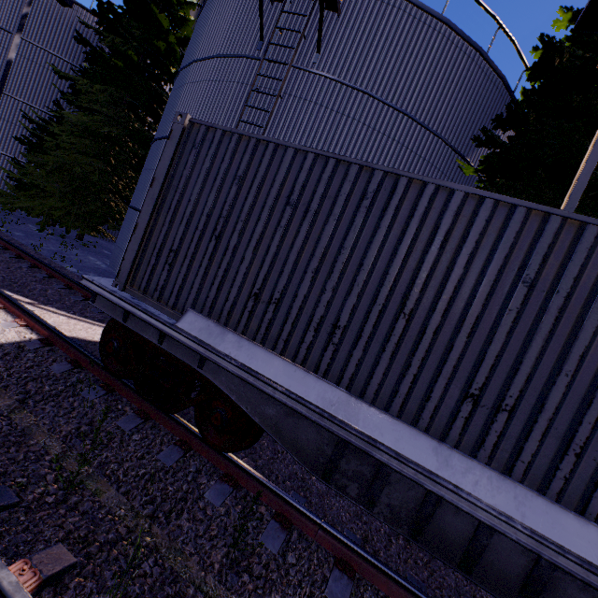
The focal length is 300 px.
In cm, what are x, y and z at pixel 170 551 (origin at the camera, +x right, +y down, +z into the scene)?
(-119, 234, 277)

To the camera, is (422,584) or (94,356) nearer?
(422,584)

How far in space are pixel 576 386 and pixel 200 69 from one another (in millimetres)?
14276

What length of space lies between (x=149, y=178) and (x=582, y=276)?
13.8 meters

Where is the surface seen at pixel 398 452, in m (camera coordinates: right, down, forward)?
(0.94, 1.45, 2.81)

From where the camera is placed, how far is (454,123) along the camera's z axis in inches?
403

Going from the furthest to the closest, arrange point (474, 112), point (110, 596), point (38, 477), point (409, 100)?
point (474, 112)
point (409, 100)
point (38, 477)
point (110, 596)

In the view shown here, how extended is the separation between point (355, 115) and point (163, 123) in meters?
8.42

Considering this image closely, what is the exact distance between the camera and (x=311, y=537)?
132 inches

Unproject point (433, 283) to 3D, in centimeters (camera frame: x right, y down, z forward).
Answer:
(135, -16, 302)

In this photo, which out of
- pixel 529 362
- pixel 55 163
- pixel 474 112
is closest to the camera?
pixel 529 362

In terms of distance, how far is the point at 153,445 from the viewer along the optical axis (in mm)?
3781

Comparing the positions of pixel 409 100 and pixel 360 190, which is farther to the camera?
pixel 409 100

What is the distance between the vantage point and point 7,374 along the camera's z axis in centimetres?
405

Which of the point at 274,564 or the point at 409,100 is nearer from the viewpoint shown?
the point at 274,564

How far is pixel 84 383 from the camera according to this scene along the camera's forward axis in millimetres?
4383

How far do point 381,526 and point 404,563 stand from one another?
1.64 feet

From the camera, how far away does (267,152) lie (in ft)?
12.2

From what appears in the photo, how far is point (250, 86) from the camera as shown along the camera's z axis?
953 cm

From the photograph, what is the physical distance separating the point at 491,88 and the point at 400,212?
1133 centimetres

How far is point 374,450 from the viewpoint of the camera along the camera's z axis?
9.43ft

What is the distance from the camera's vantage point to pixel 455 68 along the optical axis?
9844mm

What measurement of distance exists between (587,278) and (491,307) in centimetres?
78
